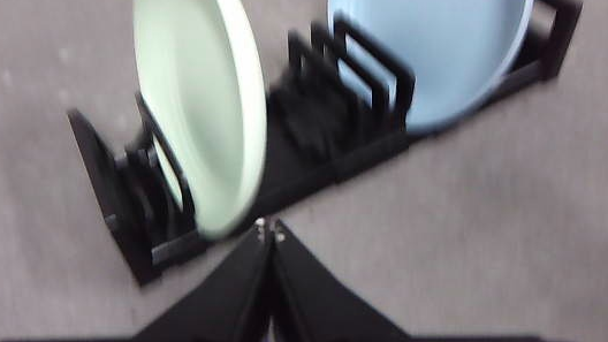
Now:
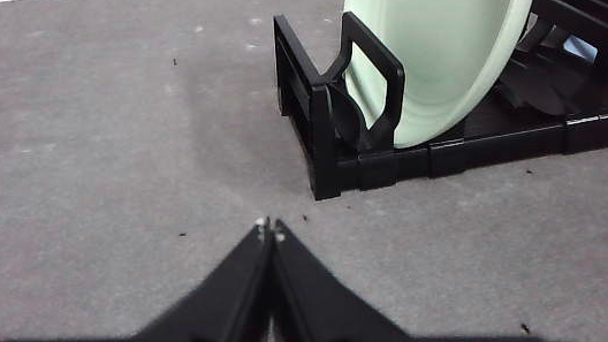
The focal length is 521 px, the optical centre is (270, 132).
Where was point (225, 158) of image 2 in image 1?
[54, 254]
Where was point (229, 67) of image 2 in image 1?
[45, 128]
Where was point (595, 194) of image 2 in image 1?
[358, 227]
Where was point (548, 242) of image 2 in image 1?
hidden
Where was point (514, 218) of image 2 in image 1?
hidden
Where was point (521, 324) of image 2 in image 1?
out of view
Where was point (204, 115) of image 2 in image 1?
[27, 202]
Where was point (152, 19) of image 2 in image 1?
out of view
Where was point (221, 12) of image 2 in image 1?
[27, 45]
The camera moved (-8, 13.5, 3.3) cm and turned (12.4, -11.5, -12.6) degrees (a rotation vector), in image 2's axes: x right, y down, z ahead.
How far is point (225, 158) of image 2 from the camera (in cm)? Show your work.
Same point in image 1: (54, 254)
Lens distortion: small
With the camera's turn undone = (54, 254) rotated by (-12.4, 11.5, 12.6) degrees = (125, 327)
Disparity in y = 327 - 158 = 169 px
Pixels from centre = 327 - 132 = 195 px
Depth = (focal length * move down - pixels from centre * move ahead) / disparity = (521 * 13.5 - 195 * 3.3) / 169 = (7033.5 - 643.5) / 169 = 6390 / 169 = 37.8 cm
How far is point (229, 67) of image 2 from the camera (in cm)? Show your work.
Same point in image 1: (45, 128)
Lens distortion: small
With the camera's turn undone = (45, 128) rotated by (-12.4, 11.5, 12.6) degrees = (152, 202)
Disparity in y = 202 - 67 = 135 px
Pixels from centre = 202 - 132 = 70 px
Depth = (focal length * move down - pixels from centre * move ahead) / disparity = (521 * 13.5 - 70 * 3.3) / 135 = (7033.5 - 231) / 135 = 6802.5 / 135 = 50.4 cm
